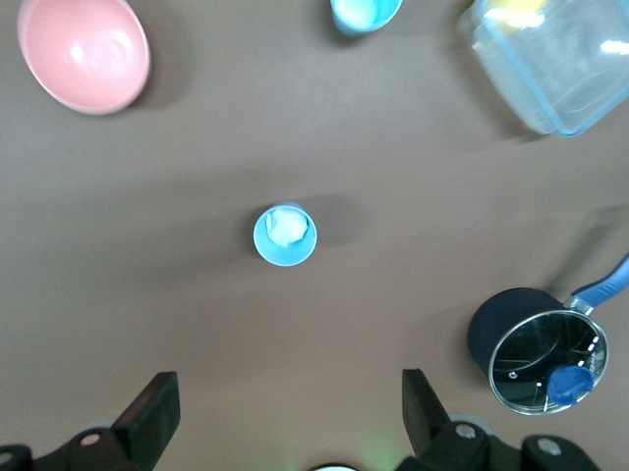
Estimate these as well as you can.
| tool tip to the blue cup at (285,231) | 0.371 m. |
